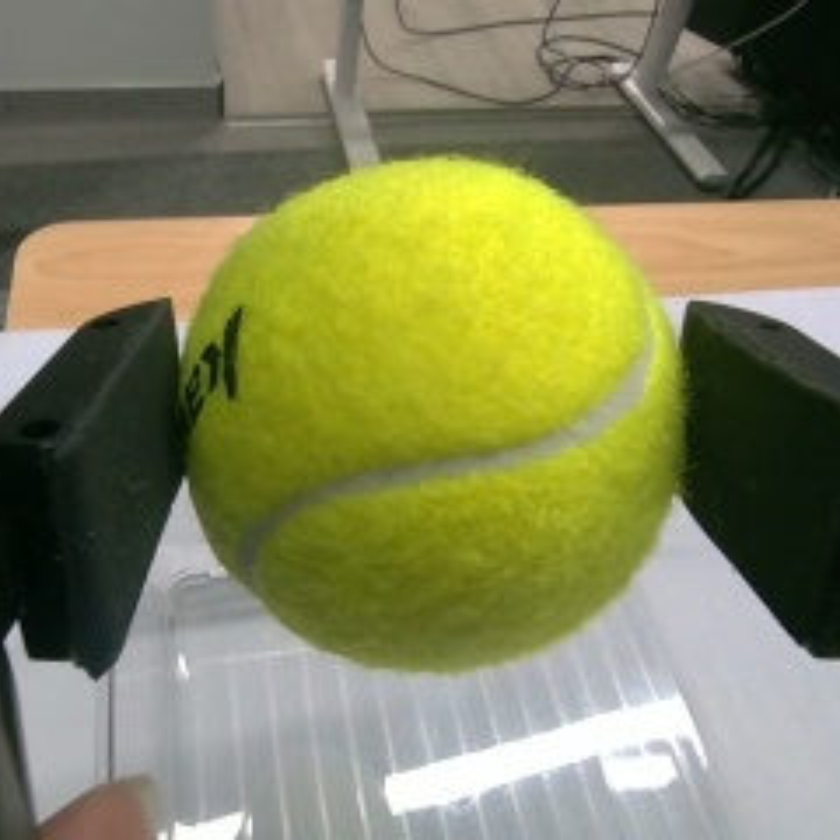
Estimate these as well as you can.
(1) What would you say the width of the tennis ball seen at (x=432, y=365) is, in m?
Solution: 0.06 m
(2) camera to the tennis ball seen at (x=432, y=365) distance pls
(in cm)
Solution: 8 cm
